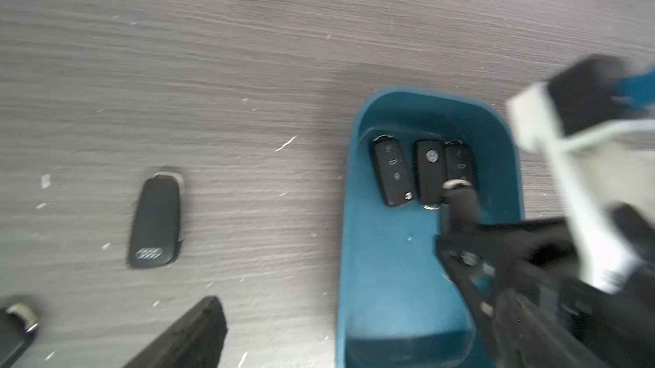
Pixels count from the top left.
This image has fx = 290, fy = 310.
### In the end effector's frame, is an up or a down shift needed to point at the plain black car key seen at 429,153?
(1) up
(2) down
2

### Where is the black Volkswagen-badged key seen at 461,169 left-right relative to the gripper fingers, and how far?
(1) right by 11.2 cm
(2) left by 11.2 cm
1

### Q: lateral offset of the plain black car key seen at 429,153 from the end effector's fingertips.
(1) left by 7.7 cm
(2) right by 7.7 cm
2

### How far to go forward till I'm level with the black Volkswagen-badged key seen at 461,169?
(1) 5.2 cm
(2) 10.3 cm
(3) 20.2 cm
3

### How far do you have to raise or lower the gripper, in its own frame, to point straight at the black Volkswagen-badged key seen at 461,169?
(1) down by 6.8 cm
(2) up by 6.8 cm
1

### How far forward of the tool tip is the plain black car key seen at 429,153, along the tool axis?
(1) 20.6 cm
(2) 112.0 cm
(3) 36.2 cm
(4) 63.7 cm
1

